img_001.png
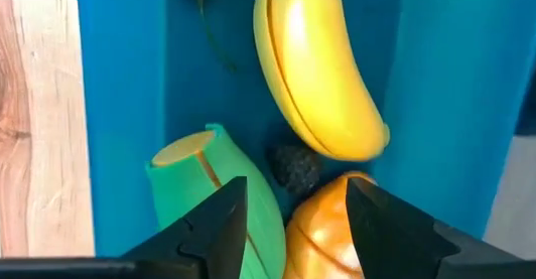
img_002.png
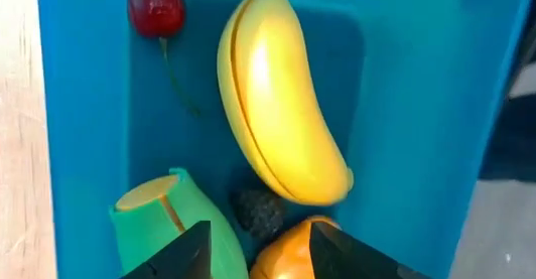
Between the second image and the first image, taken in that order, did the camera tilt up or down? Down
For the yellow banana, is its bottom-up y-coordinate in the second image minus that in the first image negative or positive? Negative
